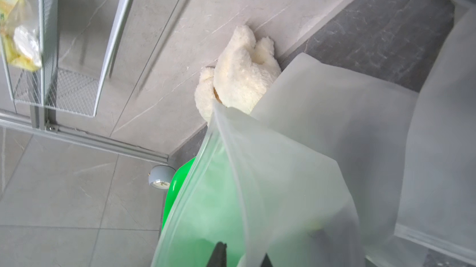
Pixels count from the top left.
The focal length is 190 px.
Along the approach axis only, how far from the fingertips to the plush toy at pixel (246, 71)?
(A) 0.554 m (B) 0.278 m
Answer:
B
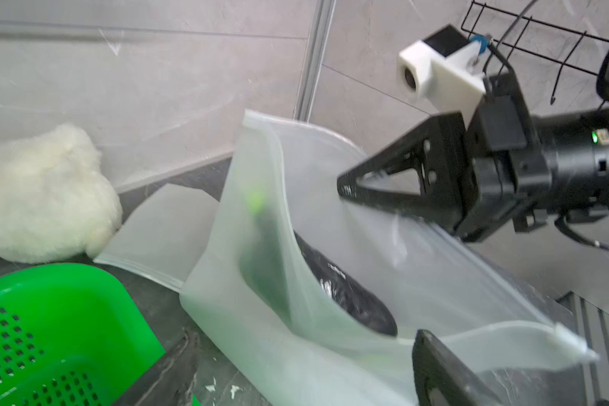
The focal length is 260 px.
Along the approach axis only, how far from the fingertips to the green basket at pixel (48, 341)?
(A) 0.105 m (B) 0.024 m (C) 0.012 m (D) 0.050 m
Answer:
A
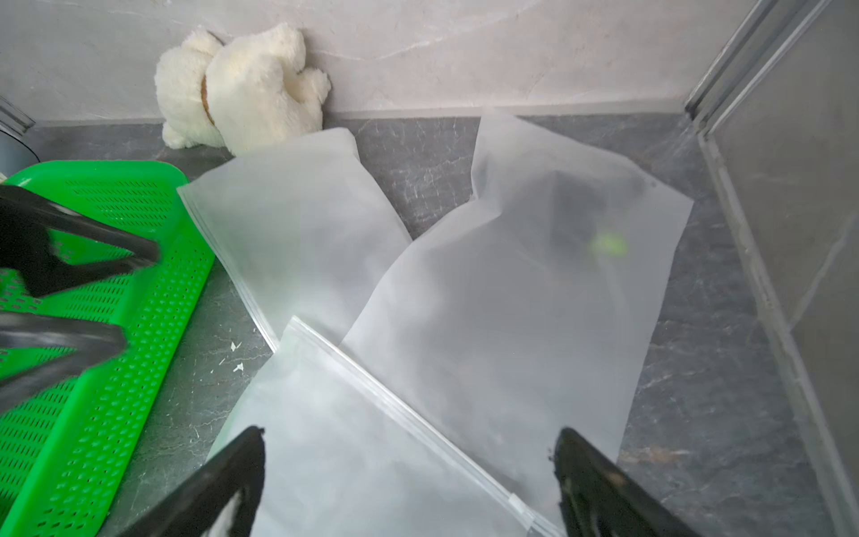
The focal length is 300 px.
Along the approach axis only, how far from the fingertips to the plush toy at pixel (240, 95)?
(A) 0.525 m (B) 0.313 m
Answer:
B
